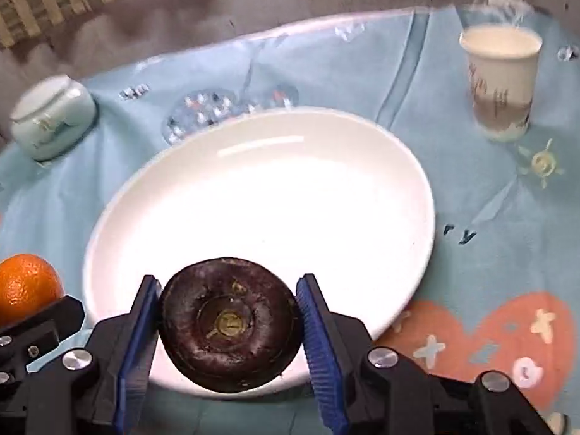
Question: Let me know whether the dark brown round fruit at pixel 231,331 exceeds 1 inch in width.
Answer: Yes

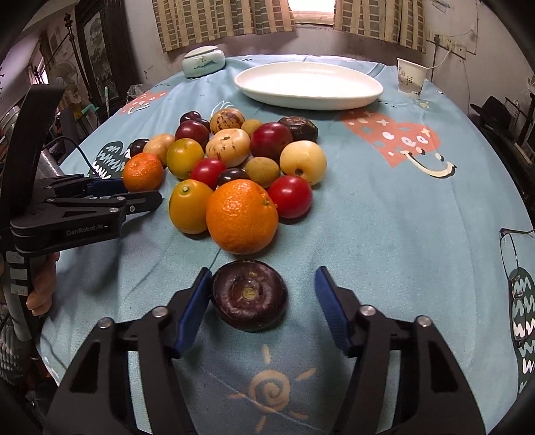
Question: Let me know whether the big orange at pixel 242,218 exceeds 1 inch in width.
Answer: Yes

